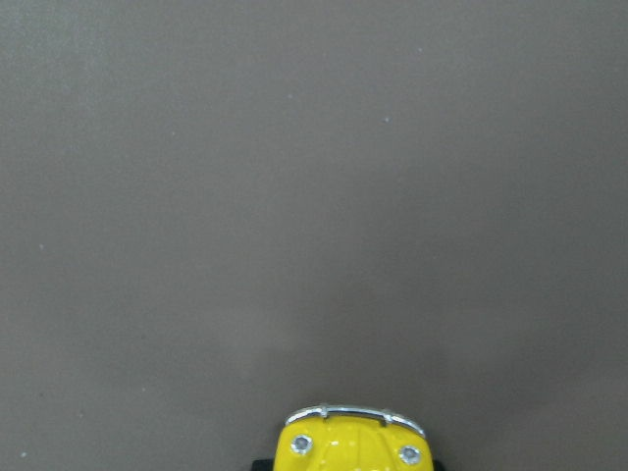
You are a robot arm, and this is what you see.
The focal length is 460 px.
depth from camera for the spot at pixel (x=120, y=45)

about 161 mm

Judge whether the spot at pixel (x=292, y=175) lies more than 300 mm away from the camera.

no

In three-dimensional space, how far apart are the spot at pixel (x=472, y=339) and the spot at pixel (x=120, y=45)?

about 162 mm

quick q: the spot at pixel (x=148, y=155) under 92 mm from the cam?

no

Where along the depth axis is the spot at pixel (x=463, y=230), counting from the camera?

about 162 mm

